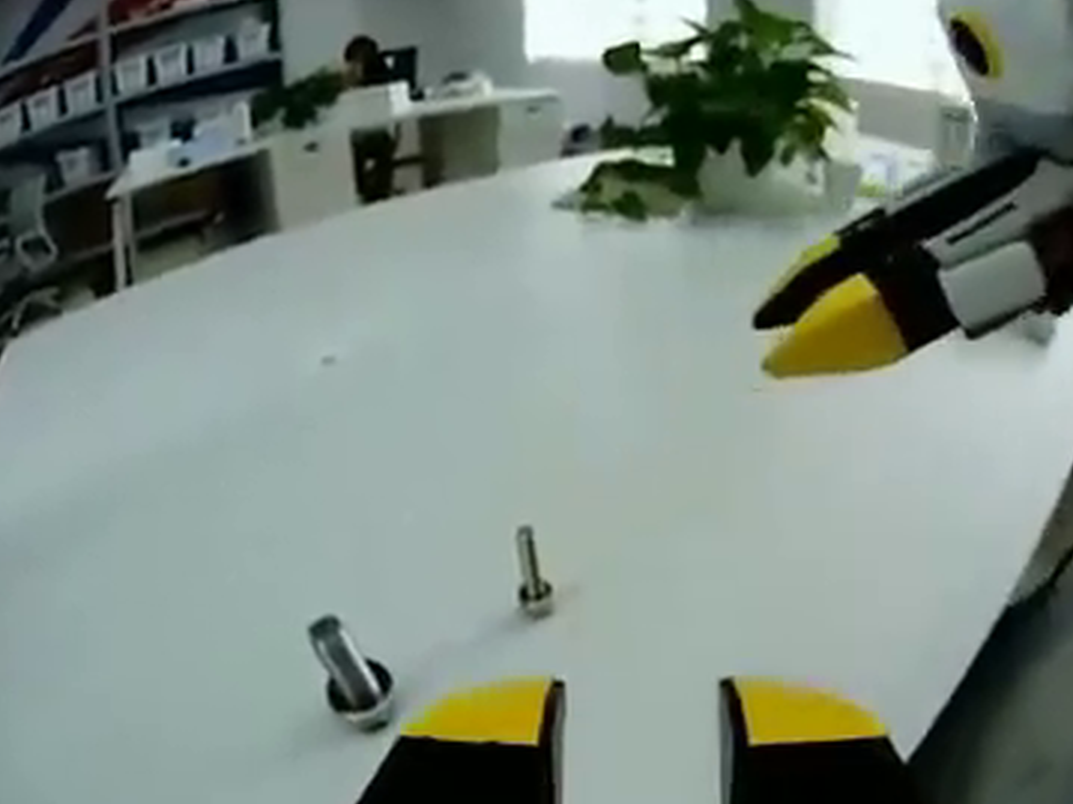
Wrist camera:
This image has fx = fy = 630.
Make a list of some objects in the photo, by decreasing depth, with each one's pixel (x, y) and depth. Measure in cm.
1. white storage box: [252, 40]; 376.7 cm
2. white storage box: [171, 64]; 338.1 cm
3. white office desk: [476, 135]; 330.9 cm
4. green potted plant: [294, 106]; 266.9 cm
5. white office desk: [133, 180]; 209.3 cm
6. metal bolt: [533, 590]; 32.5 cm
7. metal bolt: [354, 679]; 24.9 cm

